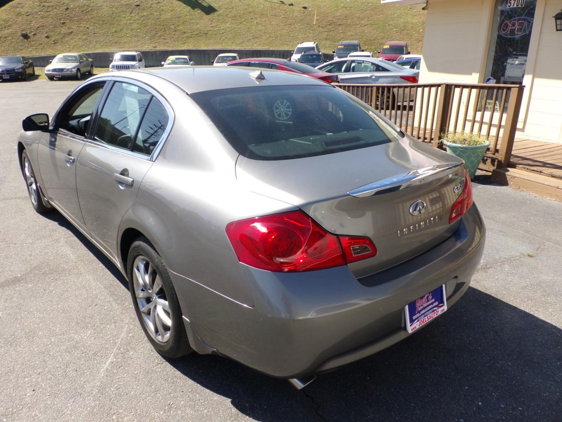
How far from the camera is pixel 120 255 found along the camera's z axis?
3.09 metres

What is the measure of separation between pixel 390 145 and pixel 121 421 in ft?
7.07

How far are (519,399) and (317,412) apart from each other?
1096mm

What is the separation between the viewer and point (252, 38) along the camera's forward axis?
4478 cm

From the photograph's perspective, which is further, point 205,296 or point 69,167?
point 69,167

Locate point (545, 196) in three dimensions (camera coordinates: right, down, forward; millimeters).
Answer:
(3296, -177, 5746)

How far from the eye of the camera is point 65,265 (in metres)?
4.08

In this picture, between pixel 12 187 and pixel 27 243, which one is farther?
pixel 12 187

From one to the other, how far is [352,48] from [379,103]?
2534cm

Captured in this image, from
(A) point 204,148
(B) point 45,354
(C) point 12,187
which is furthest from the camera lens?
(C) point 12,187

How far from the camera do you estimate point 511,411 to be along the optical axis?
2.40 m

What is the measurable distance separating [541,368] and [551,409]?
357 mm

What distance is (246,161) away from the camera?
2.37m

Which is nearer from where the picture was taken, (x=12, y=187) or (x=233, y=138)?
(x=233, y=138)

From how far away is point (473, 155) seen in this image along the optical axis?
245 inches

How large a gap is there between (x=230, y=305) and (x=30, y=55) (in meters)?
41.7

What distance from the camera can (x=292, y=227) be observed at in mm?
2047

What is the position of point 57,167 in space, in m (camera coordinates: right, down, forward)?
(-1.94, -0.38, 4.00)

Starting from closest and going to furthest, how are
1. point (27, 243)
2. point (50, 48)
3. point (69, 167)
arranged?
point (69, 167), point (27, 243), point (50, 48)

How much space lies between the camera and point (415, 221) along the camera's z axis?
2.37 meters

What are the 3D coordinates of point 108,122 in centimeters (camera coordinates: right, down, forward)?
(-127, -65, 339)

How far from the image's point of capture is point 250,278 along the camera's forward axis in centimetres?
204

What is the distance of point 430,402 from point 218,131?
1856 mm
